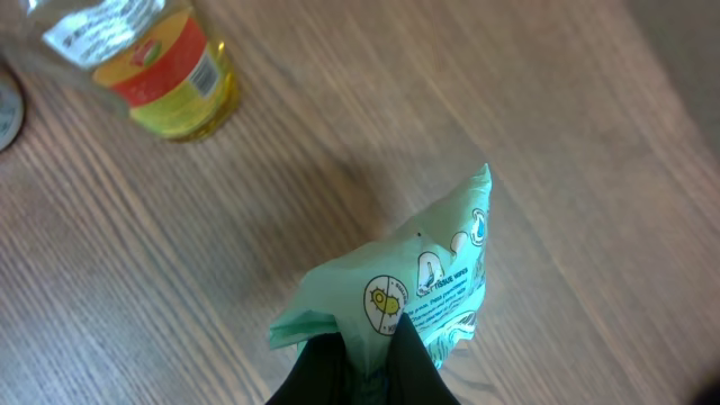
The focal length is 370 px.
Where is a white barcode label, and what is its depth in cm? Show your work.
Position in the image: (204, 74)
Opposite edges: (197, 90), (214, 62)
Span in the image = sqrt((214 - 197)**2 + (90 - 62)**2) = 33 px
Actual span ~ 1.6 cm
Depth = focal length * actual span / span in the image = 370 * 1.6 / 33 = 17.9 cm
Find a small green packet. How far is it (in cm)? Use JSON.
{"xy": [366, 303], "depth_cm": 8.3}
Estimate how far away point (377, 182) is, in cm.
24.9
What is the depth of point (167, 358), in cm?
22.3
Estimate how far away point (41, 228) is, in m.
0.215
